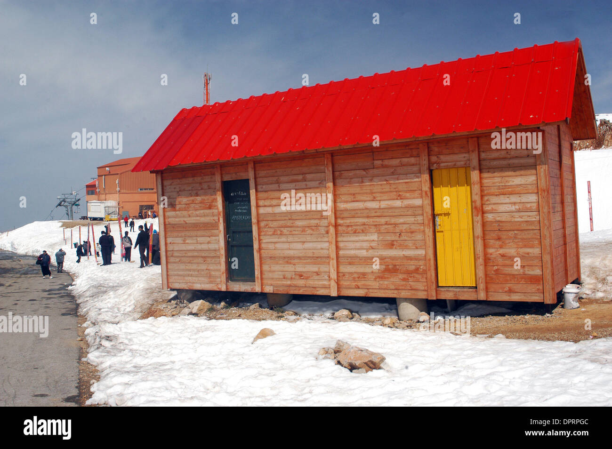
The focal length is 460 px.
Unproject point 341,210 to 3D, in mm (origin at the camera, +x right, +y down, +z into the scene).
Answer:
(724, -293, 9328)

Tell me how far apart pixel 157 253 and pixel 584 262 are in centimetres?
1517

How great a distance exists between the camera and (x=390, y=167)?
347 inches

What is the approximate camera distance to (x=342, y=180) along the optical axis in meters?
9.29

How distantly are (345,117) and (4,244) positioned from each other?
154 feet

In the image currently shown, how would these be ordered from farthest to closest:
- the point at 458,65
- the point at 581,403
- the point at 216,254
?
the point at 216,254
the point at 458,65
the point at 581,403

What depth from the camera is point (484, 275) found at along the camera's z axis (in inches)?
314

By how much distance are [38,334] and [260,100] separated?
24.0 feet

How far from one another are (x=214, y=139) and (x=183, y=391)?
6662 millimetres

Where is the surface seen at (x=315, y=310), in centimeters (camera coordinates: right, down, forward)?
(20, 189, 1001)

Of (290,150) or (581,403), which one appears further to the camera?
(290,150)

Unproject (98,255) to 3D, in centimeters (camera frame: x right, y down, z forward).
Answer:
(-1140, 172, 2511)

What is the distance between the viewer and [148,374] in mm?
6578

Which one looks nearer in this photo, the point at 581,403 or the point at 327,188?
the point at 581,403

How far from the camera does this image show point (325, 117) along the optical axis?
32.4ft

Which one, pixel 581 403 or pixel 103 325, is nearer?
pixel 581 403

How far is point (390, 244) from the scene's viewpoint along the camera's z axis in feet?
29.0

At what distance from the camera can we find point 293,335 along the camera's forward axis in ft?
26.5

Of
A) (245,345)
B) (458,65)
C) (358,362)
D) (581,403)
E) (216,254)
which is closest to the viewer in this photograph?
(581,403)

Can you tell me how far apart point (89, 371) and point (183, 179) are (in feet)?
17.7

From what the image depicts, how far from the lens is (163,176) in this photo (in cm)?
1157

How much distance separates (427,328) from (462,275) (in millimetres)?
1163

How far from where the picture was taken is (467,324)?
8.11m
